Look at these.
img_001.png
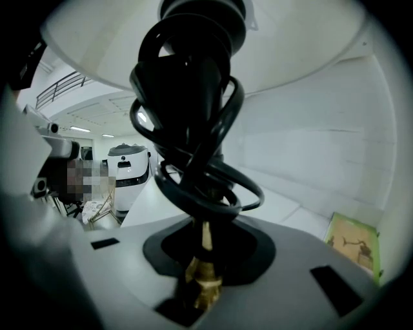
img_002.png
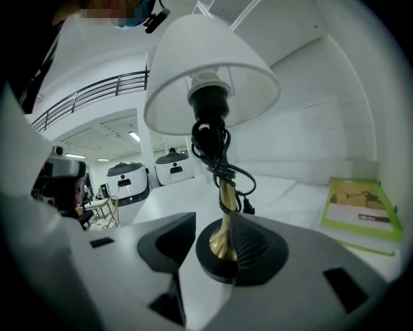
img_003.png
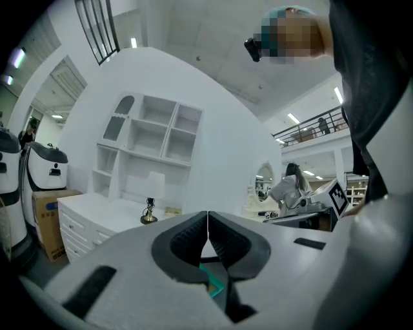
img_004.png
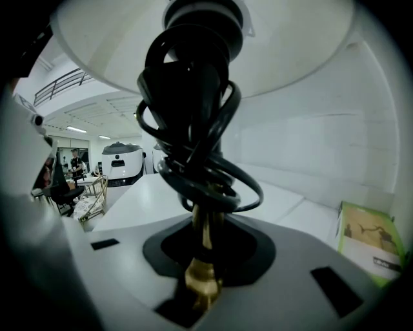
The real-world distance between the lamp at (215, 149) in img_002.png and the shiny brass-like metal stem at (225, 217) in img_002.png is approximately 0.097 metres.
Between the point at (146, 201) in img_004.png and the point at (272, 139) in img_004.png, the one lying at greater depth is the point at (272, 139) in img_004.png.
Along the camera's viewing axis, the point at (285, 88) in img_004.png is 0.258 metres out.
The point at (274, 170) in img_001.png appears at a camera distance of 0.387 metres.
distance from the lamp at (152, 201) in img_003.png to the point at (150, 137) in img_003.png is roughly 0.739 metres
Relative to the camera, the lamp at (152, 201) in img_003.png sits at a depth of 0.612 metres.
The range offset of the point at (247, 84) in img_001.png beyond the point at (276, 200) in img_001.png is 0.047 metres.
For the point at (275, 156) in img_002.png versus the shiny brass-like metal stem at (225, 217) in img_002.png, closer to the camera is the shiny brass-like metal stem at (225, 217) in img_002.png.
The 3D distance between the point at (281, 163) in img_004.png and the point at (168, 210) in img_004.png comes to 0.427 metres.
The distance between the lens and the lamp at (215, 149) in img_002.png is 0.109 metres.
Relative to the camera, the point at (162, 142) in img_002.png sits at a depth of 3.603 metres.
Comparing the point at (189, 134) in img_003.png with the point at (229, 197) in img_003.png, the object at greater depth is the point at (229, 197) in img_003.png.
